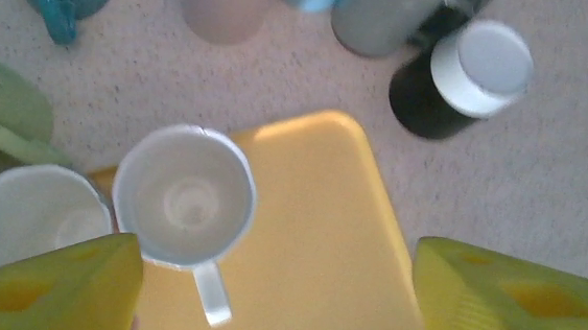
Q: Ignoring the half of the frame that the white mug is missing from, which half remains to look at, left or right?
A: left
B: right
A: A
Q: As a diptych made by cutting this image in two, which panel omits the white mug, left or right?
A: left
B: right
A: B
